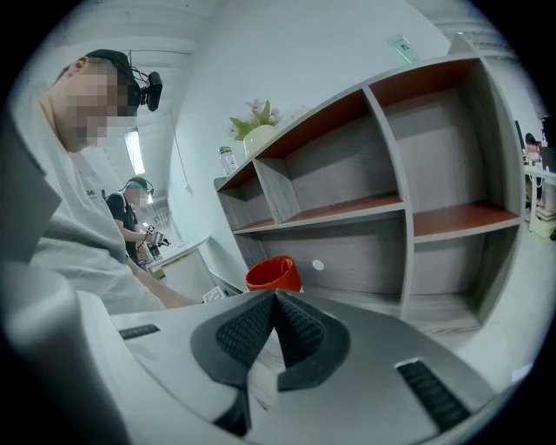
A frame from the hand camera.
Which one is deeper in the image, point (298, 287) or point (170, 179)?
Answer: point (170, 179)
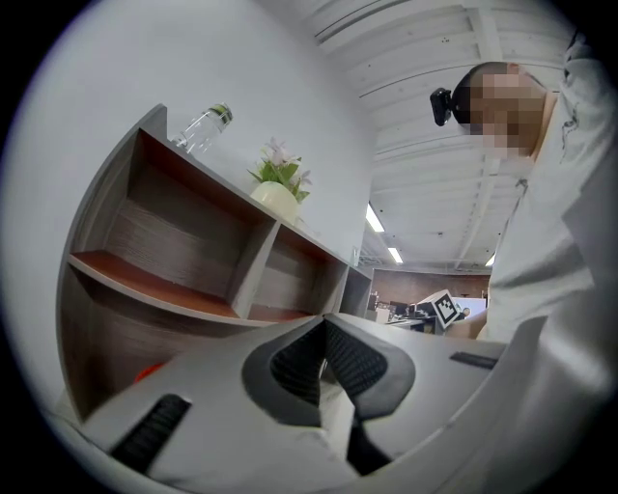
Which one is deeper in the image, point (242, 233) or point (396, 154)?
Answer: point (396, 154)
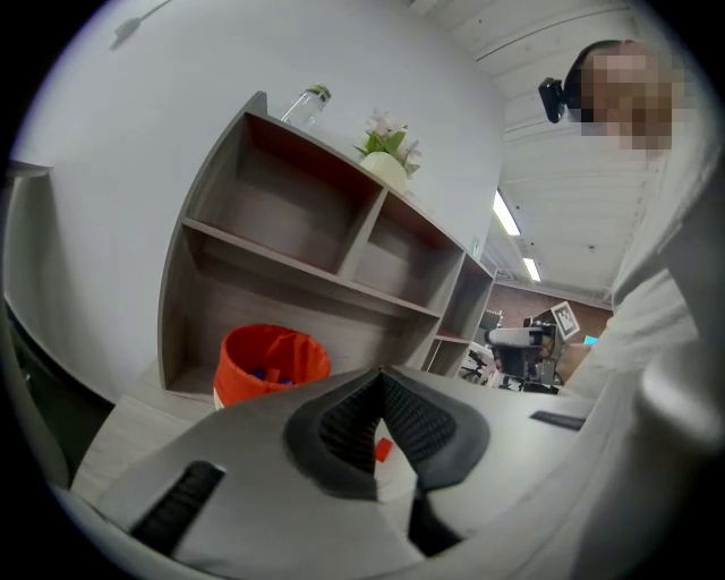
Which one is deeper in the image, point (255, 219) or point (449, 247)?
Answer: point (449, 247)
